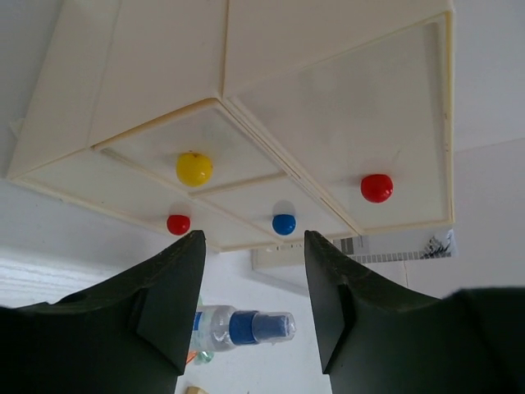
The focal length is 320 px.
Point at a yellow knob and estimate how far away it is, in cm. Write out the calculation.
Position in the image: (194, 166)
Edge pixels: (176, 169), (212, 169)
Apparent size = 212 − 176 = 36 px
Actual size ≈ 1.9 cm
Depth = focal length × actual size / apparent size = 320 × 1.9 / 36 = 16.9 cm
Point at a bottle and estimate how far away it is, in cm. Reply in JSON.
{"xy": [223, 327], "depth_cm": 22.1}
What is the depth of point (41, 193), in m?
0.212
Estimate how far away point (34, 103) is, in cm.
21.1
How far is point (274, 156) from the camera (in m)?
0.166
